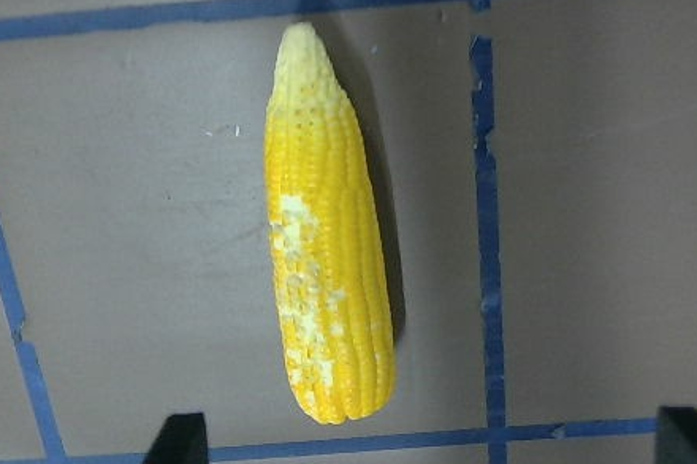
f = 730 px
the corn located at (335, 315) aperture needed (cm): 4.6
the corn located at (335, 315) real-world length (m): 0.178
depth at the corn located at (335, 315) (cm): 31.6
